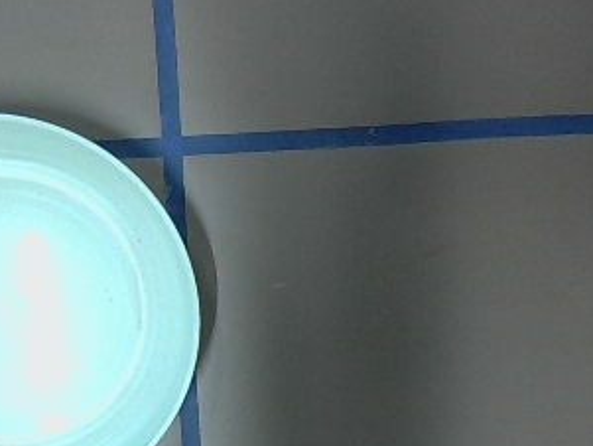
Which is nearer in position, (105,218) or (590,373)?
(105,218)

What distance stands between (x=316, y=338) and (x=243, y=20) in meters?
0.16

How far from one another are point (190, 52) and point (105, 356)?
0.16 m

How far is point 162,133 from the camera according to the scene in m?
0.46

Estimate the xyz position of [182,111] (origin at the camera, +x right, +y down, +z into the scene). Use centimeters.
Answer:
(-5.6, -5.4, 45.6)

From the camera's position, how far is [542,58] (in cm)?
46.1

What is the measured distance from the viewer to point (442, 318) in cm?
47.6

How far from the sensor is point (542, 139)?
466 mm

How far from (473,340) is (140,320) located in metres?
0.17

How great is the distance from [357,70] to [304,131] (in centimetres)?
3.9

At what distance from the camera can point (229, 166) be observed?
0.46 meters

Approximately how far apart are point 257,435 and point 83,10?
0.23m

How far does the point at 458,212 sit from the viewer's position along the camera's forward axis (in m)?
0.47

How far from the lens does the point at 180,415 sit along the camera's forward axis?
1.566 ft

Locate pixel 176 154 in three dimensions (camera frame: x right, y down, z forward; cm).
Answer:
(-5.9, -3.3, 45.8)

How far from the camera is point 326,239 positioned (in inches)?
18.41

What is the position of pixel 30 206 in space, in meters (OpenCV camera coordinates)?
(-0.130, -0.008, 0.452)

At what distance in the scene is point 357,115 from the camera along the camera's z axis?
1.508 feet

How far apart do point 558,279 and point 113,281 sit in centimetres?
22.7

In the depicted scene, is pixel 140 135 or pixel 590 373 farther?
pixel 590 373
